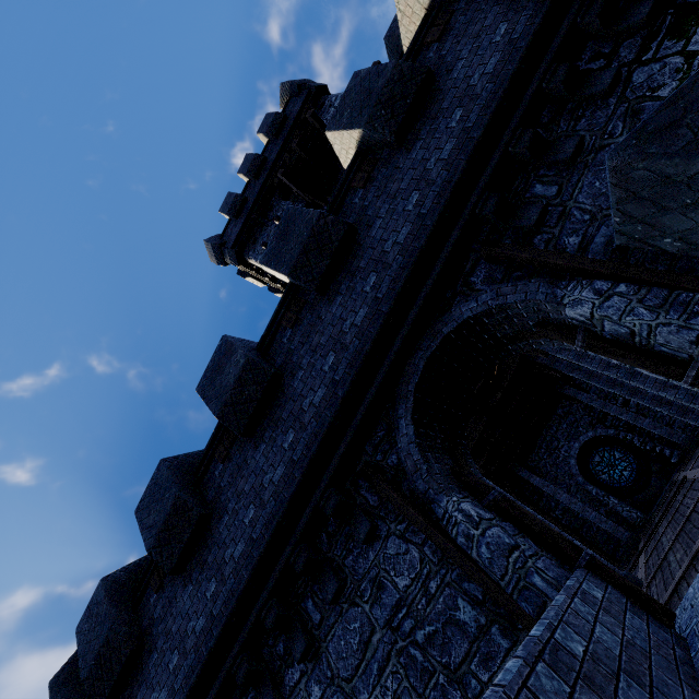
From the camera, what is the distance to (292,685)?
17.0ft

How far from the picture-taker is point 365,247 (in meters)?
6.16

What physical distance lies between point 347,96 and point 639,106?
486 cm

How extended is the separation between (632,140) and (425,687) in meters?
5.87

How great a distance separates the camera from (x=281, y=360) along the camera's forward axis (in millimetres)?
6719

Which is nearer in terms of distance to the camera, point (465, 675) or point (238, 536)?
point (465, 675)

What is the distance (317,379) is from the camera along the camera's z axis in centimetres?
598

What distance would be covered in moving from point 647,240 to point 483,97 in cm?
365

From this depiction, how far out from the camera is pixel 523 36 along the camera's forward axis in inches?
209

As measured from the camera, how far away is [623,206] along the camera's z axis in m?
3.09

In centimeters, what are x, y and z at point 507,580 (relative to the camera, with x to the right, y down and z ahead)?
(169, 247, 374)

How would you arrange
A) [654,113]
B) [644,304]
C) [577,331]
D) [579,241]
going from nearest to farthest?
[654,113], [644,304], [579,241], [577,331]

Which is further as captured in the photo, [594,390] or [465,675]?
[594,390]

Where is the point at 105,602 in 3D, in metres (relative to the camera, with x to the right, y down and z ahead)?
(-5.06, 5.24, 7.24)

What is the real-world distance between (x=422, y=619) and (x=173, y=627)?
502 cm

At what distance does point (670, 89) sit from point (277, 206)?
16824mm

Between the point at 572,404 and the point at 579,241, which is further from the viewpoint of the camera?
the point at 572,404

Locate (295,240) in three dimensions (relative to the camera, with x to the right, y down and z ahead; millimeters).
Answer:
(-1026, -2062, 6633)

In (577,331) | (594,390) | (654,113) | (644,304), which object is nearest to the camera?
(654,113)

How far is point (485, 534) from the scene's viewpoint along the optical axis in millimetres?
4023

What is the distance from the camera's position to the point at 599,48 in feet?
16.5

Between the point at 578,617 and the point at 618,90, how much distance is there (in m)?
6.19

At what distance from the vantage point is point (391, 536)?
4.88 m
